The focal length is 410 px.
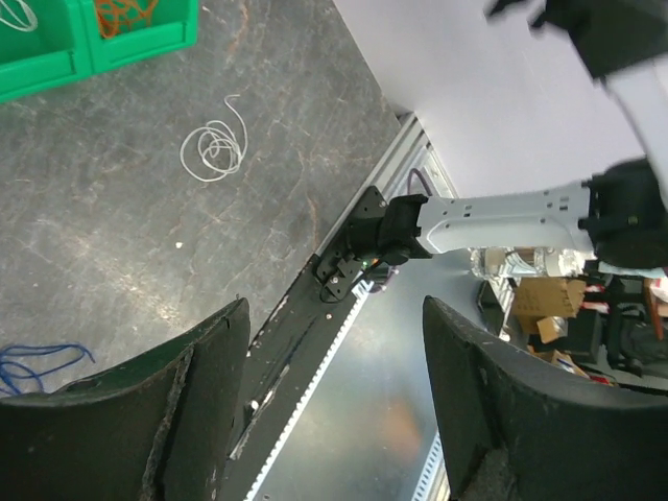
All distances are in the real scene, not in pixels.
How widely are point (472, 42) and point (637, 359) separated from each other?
361.7cm

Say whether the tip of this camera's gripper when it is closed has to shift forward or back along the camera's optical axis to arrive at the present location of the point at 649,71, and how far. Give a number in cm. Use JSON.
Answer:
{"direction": "forward", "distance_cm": 8.4}

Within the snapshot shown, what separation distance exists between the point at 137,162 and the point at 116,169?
23mm

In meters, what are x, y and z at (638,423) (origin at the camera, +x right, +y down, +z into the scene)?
(0.034, 0.019, 0.046)

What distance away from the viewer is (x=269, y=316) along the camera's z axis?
1.769 ft

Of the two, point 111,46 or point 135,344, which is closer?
point 111,46

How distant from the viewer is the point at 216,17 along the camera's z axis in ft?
1.643

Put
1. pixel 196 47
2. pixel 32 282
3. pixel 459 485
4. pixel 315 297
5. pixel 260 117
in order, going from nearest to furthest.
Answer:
pixel 459 485, pixel 32 282, pixel 196 47, pixel 260 117, pixel 315 297

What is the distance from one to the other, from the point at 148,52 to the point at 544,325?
308.0 cm

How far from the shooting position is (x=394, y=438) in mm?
704

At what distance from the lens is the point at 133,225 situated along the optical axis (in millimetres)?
421

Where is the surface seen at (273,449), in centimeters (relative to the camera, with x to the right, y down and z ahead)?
(-8.7, 25.7, 52.9)

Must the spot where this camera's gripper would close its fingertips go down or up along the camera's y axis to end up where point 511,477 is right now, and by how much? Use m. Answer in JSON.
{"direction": "down", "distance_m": 0.021}

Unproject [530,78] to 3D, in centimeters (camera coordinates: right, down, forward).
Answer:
(30.3, -27.5, 64.6)

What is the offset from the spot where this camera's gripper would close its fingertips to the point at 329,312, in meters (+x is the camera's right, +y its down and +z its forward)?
(-0.014, 0.071, 0.460)

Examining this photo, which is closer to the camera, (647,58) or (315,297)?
(647,58)

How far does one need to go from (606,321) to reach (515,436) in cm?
402.7

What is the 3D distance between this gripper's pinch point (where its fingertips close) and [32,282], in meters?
0.342

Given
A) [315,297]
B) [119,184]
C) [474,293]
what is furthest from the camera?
[474,293]

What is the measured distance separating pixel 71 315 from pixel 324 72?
477 millimetres

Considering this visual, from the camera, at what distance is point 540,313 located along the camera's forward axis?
283.5cm

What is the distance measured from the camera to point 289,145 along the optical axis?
57.5cm

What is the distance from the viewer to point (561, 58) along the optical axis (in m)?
0.605

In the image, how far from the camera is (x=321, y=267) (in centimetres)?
59.6

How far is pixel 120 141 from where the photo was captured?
1.363 ft

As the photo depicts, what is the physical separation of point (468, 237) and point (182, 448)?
449mm

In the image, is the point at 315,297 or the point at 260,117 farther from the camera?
the point at 315,297
